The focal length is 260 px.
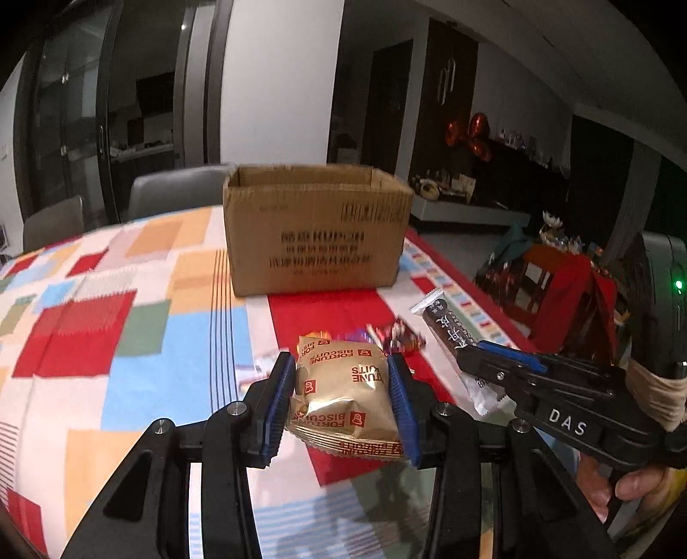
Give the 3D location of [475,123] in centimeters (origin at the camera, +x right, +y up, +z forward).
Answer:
(144.5, 180.1, 211.8)

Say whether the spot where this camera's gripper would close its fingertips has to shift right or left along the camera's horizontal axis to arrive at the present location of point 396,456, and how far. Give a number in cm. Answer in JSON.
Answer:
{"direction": "right", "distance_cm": 2.3}

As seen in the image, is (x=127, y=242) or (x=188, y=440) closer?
(x=188, y=440)

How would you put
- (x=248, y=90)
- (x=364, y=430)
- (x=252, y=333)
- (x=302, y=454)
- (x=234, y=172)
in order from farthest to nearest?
(x=248, y=90) > (x=234, y=172) > (x=252, y=333) > (x=302, y=454) > (x=364, y=430)

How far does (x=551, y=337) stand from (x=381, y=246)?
1.718 feet

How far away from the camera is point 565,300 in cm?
46.2

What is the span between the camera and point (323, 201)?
289mm

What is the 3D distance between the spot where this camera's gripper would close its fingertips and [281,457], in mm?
128

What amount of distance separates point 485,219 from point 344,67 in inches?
111.01

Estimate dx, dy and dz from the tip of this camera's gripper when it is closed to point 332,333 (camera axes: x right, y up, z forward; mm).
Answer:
(-9, -14, 184)

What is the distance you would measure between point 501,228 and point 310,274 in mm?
3419

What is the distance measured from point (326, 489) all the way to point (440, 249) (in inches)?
94.60

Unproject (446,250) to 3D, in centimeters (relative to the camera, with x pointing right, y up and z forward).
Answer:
(99.2, 39.0, 230.5)

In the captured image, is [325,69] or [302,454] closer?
[302,454]

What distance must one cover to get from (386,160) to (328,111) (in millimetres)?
1775

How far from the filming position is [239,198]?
0.857ft

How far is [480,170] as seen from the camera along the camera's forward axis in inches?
95.48

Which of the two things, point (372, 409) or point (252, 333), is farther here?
point (252, 333)

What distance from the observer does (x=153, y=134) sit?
7.857 feet

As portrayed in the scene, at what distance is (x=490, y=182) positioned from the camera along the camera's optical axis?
255.7cm

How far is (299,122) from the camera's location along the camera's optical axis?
1.198 metres

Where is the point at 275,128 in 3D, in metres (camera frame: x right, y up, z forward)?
(-0.343, 0.866, 1.174)

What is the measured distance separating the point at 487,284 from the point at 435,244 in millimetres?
1922

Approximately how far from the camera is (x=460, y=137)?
2.128 metres

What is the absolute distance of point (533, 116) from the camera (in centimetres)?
226.6

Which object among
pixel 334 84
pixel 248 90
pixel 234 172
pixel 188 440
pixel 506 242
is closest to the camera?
pixel 188 440

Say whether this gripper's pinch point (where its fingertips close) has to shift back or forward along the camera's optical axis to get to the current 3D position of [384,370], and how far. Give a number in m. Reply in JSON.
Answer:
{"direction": "back", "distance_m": 0.018}
